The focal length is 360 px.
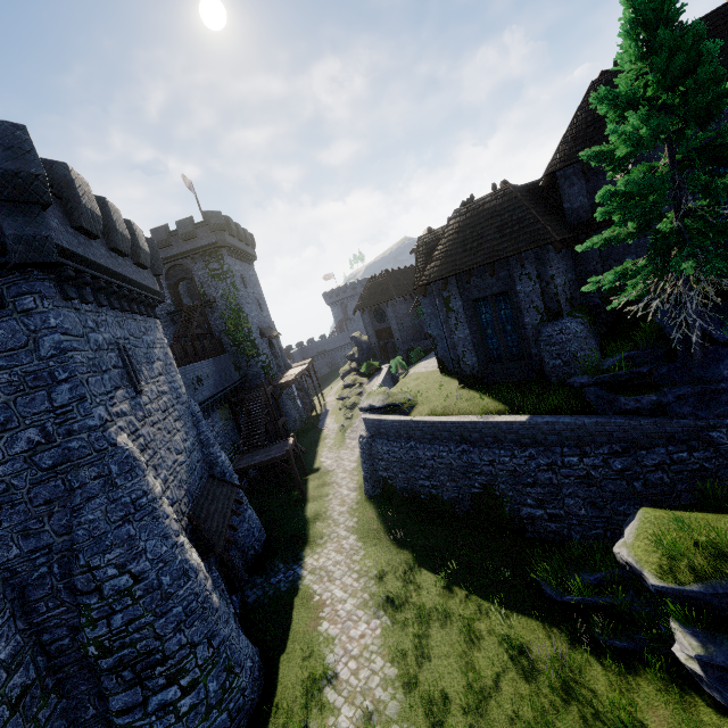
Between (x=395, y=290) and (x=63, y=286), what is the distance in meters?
33.5

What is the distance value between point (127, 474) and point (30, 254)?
6.03 m

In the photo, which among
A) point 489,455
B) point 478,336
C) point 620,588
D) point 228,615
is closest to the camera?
point 620,588

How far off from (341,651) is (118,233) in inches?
650

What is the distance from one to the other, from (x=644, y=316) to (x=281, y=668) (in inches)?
734

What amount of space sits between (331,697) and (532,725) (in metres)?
5.51

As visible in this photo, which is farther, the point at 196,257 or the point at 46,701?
the point at 196,257

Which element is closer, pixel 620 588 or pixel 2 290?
pixel 2 290

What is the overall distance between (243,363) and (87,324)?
86.0 ft

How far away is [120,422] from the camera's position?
419 inches

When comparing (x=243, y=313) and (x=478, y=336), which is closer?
(x=478, y=336)

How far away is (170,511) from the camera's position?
11055 millimetres

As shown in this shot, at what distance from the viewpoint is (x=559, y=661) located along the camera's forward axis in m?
9.77

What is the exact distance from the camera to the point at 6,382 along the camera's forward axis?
900 centimetres

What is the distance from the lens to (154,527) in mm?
10180

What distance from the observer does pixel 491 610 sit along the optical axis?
11.8m

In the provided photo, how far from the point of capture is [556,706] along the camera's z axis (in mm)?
8797

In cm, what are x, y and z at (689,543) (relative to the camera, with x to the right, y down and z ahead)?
(701, 385, 783)

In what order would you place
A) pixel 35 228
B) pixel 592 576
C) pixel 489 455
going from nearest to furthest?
pixel 35 228 < pixel 592 576 < pixel 489 455

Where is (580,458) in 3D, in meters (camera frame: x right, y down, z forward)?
(7.17, 3.14, 12.05)

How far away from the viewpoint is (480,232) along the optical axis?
57.1 feet

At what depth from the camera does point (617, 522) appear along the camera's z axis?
37.3ft

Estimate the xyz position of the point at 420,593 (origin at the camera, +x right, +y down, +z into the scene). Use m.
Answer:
(2.07, 8.45, 13.41)
